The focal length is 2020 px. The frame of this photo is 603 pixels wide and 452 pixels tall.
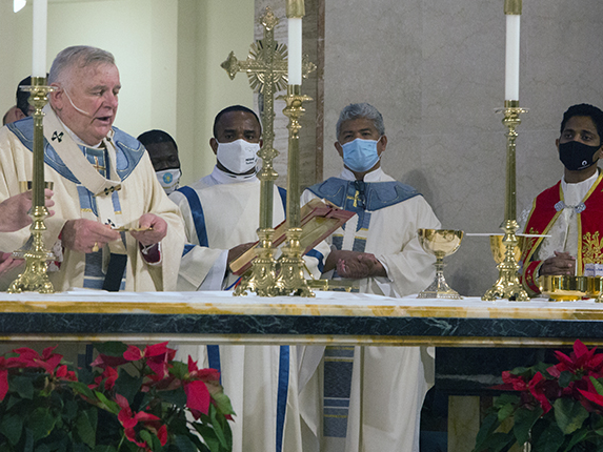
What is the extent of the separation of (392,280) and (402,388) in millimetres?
5278

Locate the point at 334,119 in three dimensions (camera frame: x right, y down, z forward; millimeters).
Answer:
(217, -712, 13468)

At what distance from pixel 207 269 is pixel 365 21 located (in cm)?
491

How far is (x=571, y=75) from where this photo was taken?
12.7 metres

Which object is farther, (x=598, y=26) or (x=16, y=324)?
(x=598, y=26)

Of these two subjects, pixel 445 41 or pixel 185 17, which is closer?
pixel 445 41

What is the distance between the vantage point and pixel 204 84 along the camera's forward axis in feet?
78.1

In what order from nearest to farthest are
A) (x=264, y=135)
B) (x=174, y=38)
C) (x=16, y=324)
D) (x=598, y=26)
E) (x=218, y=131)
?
(x=16, y=324)
(x=264, y=135)
(x=218, y=131)
(x=598, y=26)
(x=174, y=38)

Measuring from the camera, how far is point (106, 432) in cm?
509

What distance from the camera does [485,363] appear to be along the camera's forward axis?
223 inches

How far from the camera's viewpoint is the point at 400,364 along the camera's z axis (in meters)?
5.66

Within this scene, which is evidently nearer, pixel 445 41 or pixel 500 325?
pixel 500 325

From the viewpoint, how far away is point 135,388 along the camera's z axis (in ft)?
16.9

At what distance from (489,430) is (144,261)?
9.40 feet

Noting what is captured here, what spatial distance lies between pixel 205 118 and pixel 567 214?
1337 centimetres

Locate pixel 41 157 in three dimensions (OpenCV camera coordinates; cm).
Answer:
(-74, -20, 577)

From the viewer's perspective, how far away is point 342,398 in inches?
242

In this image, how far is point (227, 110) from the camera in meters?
10.5

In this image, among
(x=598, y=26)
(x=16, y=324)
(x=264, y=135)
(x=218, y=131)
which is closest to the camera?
(x=16, y=324)

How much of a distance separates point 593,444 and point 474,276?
762 centimetres

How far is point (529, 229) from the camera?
36.4 ft

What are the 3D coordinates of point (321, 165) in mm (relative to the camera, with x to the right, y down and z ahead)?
(134, -406, 13563)

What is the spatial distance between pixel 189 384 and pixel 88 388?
0.26 metres
